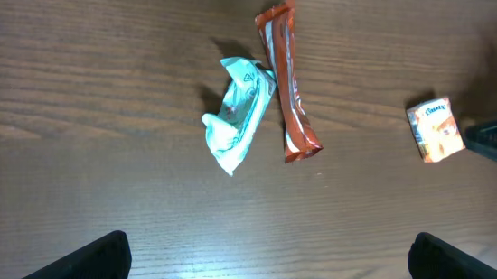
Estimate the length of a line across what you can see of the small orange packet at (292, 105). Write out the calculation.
Actual size ≈ 17.2 cm
Edges: (274, 7), (302, 158)
Apparent size = sqrt((302 - 274)^2 + (158 - 7)^2) = 154 px
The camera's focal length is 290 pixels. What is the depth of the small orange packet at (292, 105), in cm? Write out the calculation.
Distance = focal length * actual size / apparent size = 290 * 17.2 / 154 = 32.4 cm
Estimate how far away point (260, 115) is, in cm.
29.5
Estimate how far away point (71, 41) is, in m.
0.29
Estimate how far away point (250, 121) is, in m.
0.29
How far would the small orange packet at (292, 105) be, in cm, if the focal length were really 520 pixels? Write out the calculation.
Distance = focal length * actual size / apparent size = 520 * 17.2 / 154 = 58.1 cm
